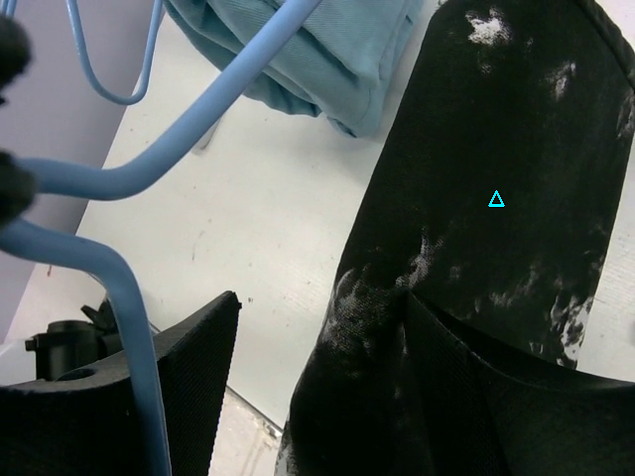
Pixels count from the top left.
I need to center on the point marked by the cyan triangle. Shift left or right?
right
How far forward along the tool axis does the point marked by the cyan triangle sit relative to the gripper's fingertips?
1.5 in
